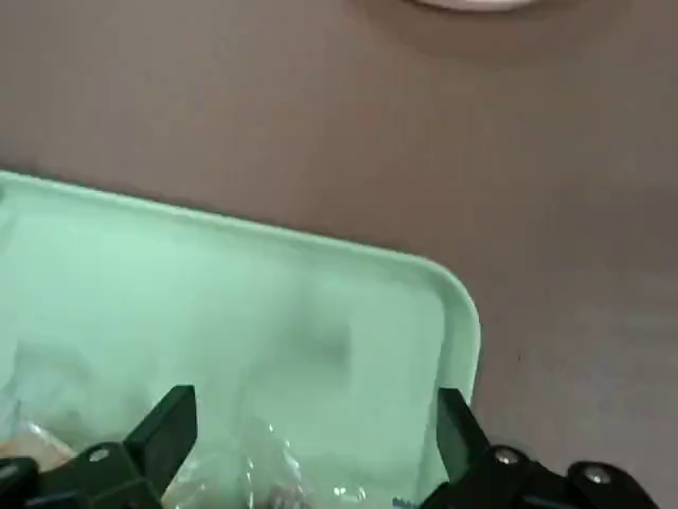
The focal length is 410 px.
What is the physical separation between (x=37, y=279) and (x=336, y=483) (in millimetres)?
158

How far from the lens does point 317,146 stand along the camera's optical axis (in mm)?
189

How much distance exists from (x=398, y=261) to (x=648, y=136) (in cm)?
13.9

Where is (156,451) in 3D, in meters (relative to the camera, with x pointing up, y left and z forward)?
(-0.052, 0.051, 0.112)

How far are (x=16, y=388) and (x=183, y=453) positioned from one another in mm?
99

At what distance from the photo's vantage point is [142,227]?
182 mm

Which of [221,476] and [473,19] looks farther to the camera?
[473,19]

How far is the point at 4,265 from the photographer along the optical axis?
6.98 inches

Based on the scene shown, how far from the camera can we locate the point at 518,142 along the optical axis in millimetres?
194

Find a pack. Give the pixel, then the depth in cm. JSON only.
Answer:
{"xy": [279, 490], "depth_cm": 17.7}

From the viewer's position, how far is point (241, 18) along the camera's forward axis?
192 mm

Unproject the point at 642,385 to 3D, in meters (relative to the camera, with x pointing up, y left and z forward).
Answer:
(-0.058, -0.140, 0.189)

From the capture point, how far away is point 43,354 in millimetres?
176

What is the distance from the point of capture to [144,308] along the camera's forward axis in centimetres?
17.9

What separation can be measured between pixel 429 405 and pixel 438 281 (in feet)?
0.18

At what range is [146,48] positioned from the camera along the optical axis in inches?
7.42

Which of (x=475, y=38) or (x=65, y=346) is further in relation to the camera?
(x=475, y=38)
